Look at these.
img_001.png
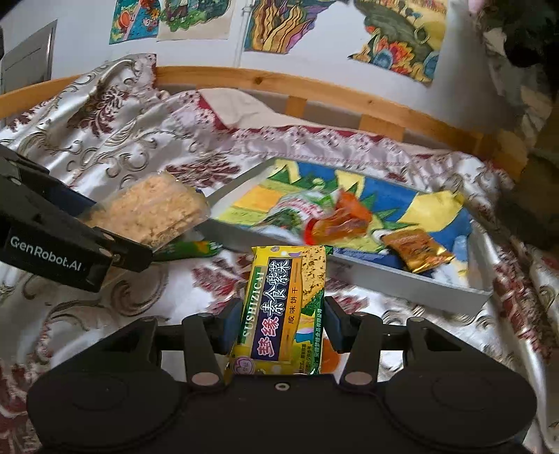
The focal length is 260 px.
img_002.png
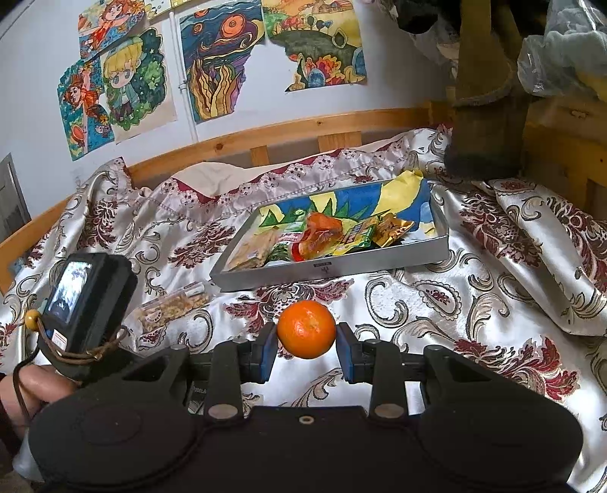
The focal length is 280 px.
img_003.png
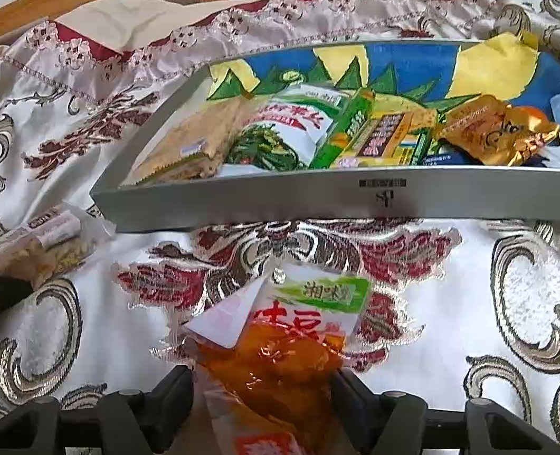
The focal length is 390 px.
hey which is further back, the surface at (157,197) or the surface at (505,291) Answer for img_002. The surface at (157,197)
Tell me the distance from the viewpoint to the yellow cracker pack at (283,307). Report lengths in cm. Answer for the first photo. 13.9 centimeters
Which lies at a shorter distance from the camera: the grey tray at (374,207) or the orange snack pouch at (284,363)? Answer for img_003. The orange snack pouch
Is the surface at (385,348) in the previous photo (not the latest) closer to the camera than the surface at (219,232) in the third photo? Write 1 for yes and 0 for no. 1
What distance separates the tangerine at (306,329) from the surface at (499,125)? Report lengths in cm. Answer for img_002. 43.2 centimeters
